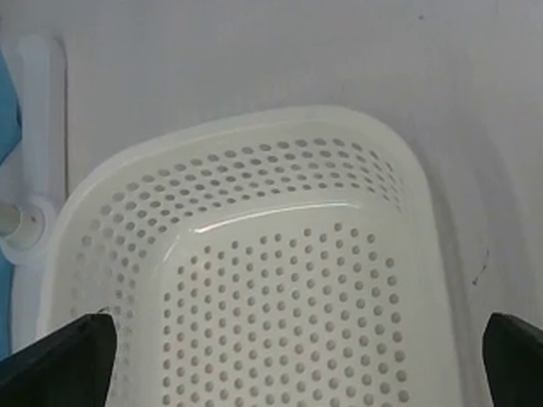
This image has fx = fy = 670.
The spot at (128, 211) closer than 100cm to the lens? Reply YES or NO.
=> YES.
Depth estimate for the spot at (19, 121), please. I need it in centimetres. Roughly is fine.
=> 59cm.
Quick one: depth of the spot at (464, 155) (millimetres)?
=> 431mm.
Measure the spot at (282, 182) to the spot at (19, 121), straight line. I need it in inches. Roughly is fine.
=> 11in.
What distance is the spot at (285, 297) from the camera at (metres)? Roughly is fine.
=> 0.44m.
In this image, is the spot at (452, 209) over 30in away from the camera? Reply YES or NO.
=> NO.
